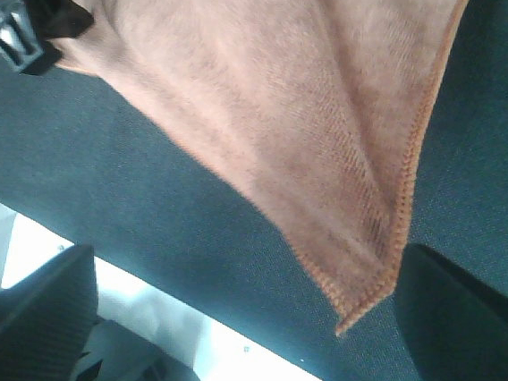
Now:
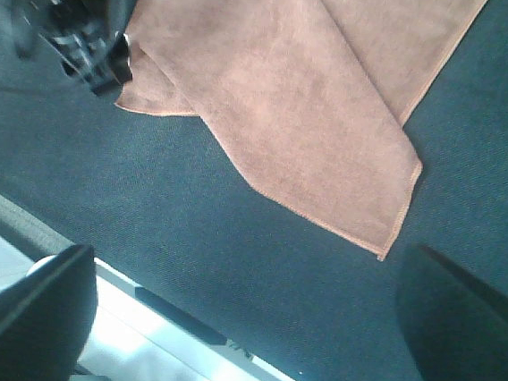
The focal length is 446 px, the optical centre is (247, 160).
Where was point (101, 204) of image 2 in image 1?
[48, 179]
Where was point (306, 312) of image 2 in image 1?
[302, 299]
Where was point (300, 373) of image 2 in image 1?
[302, 360]
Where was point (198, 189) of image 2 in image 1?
[157, 160]
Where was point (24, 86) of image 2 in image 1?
out of view
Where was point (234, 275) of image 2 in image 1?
[215, 258]
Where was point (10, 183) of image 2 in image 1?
out of view
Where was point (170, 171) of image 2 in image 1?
[118, 139]
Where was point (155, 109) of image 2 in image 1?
[81, 58]
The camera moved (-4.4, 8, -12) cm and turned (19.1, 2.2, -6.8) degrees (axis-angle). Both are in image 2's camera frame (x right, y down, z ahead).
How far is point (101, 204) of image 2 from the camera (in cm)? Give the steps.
In image 1: (48, 179)
Lens distortion: small
Corrected for the turn = (48, 179) rotated by (-19.1, -2.2, 6.8) degrees = (3, 310)
Parallax in y = 310 - 204 = 106 px
Pixels from centre = 310 - 160 = 150 px
Depth = (focal length * move down - pixels from centre * move ahead) / parallax = (446 * 8 - 150 * (-12)) / 106 = (3568 - (-1800)) / 106 = 5368 / 106 = 50.6 cm
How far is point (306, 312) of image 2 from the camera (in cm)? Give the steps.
In image 1: (302, 299)
Lens distortion: small
Corrected for the turn = (302, 299) rotated by (-19.1, -2.2, 6.8) degrees = (263, 494)
Parallax in y = 494 - 312 = 182 px
Pixels from centre = 494 - 160 = 334 px
Depth = (focal length * move down - pixels from centre * move ahead) / parallax = (446 * 8 - 334 * (-12)) / 182 = (3568 - (-4008)) / 182 = 7576 / 182 = 41.6 cm
